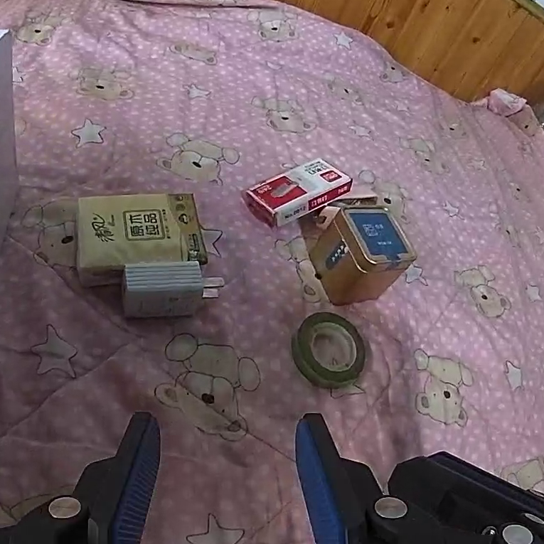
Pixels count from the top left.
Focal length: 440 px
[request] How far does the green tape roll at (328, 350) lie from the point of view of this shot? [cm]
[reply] About 27.1 centimetres.
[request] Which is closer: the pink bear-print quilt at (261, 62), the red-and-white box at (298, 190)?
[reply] The red-and-white box, it seems.
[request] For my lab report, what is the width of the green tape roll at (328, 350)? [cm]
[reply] Looks like 4.9 centimetres.
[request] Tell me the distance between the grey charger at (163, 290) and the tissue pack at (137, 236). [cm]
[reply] Roughly 3.9 centimetres in a straight line.
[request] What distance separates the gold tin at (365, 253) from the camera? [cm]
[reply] Roughly 25.9 centimetres.
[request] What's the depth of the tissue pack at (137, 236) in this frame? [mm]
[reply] Approximately 246 millimetres.
